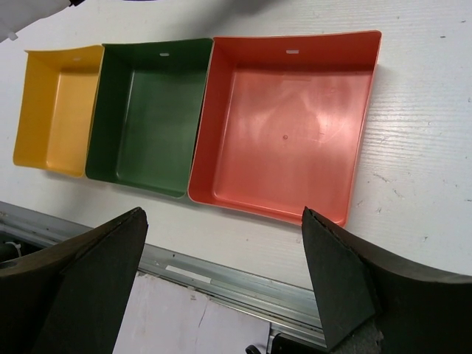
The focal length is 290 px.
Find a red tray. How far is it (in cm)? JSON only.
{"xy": [285, 102], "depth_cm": 36.6}
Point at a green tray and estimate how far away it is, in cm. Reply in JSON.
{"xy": [151, 85], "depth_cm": 45.6}
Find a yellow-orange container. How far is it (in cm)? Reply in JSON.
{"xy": [61, 80], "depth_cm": 54.2}
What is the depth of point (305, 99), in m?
0.356
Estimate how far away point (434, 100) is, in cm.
30.2
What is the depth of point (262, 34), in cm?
38.5
